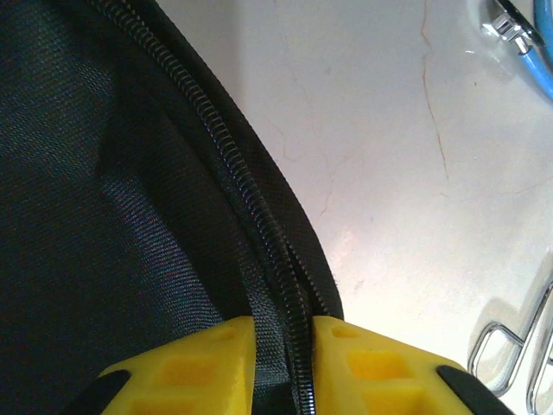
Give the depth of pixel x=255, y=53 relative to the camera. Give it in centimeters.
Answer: 15.6 cm
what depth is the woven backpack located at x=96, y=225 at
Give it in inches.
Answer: 4.7 in
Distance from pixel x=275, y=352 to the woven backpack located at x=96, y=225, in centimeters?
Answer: 7.6 cm
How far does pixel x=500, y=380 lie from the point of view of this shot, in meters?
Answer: 0.226 m
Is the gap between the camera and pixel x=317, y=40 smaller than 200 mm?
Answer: yes
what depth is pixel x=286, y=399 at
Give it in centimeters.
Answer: 10.0 cm
